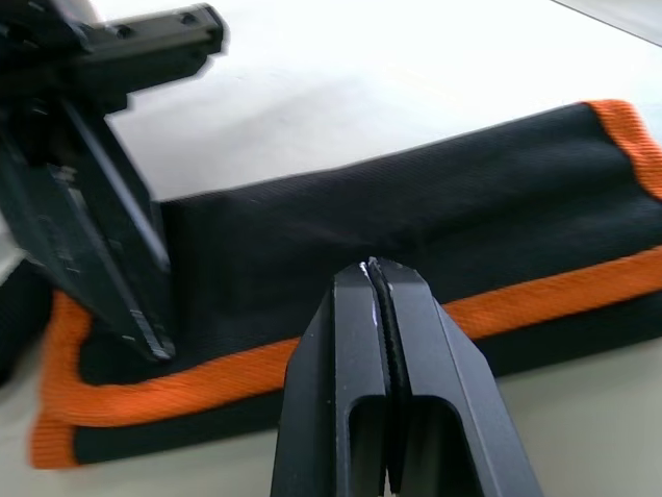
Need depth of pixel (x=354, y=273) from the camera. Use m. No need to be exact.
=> about 0.08 meters
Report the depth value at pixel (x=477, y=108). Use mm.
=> about 154 millimeters
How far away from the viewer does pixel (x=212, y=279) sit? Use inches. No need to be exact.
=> about 4 inches
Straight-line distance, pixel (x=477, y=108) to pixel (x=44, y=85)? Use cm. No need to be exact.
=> about 14 centimeters
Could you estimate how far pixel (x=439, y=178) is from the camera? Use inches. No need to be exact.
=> about 5 inches
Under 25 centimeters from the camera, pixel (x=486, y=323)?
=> yes
